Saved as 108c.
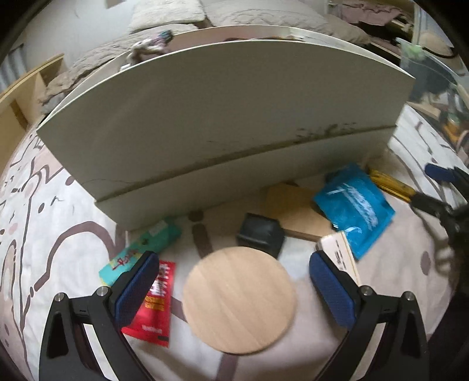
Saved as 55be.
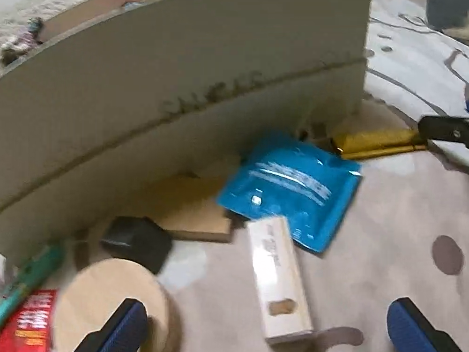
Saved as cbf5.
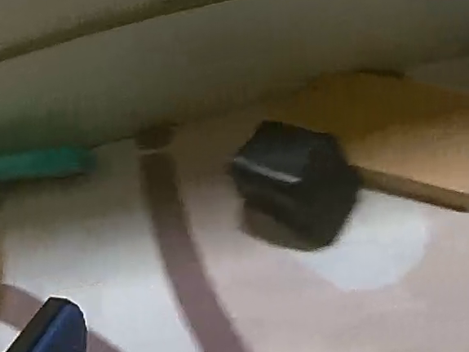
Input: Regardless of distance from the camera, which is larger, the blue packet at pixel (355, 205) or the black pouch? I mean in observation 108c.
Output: the blue packet
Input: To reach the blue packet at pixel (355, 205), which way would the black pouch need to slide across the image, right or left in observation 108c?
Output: right
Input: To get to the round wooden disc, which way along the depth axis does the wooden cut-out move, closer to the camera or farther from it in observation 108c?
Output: closer
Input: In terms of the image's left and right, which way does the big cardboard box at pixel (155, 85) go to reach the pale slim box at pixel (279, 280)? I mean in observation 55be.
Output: right
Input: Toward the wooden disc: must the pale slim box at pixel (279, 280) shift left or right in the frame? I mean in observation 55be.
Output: left
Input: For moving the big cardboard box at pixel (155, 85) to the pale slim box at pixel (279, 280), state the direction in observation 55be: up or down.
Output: down
